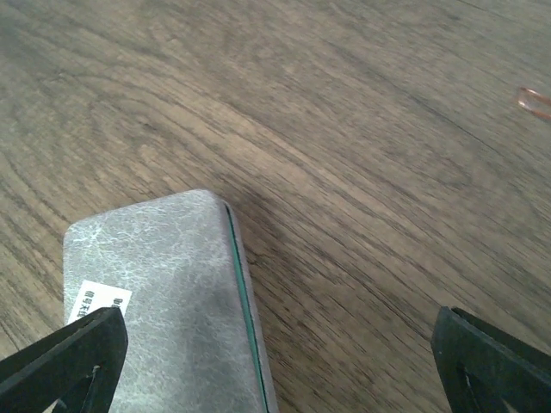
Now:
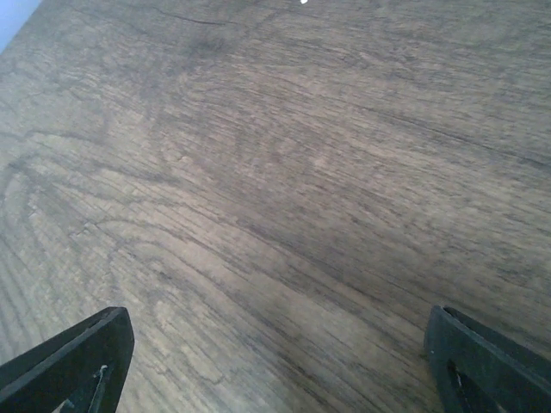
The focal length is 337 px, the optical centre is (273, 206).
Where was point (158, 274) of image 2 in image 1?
[144, 124]
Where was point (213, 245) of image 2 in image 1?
[197, 111]
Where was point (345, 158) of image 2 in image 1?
[308, 72]
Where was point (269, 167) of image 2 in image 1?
[251, 65]
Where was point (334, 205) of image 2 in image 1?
[295, 100]
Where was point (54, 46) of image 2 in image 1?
out of view
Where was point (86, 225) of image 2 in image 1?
[61, 75]
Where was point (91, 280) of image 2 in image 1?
[69, 122]
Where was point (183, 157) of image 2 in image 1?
[173, 39]
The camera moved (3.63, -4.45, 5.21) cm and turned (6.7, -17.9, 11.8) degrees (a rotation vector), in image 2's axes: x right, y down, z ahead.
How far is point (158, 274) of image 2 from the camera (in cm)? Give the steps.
In image 1: (144, 124)
Lens distortion: small
Without the rotation = (144, 124) rotated by (-6.7, 17.9, -11.8) degrees = (247, 184)
Disparity in y = 184 - 274 = -90 px
Pixels from centre = 184 - 206 = -22 px
Depth = (focal length * move down - pixels from centre * move ahead) / disparity = (337 * (-4.45) - (-22) * 5.21) / (-90) = (-1499.65 - (-114.62)) / (-90) = -1385.03 / (-90) = 15.4 cm
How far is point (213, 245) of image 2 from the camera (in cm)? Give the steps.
In image 1: (197, 111)
Lens distortion: small
Without the rotation = (197, 111) rotated by (-6.7, 17.9, -11.8) degrees = (291, 160)
Disparity in y = 160 - 245 = -85 px
Pixels from centre = 160 - 206 = -46 px
Depth = (focal length * move down - pixels from centre * move ahead) / disparity = (337 * (-4.45) - (-46) * 5.21) / (-85) = (-1499.65 - (-239.66)) / (-85) = -1259.99 / (-85) = 14.8 cm
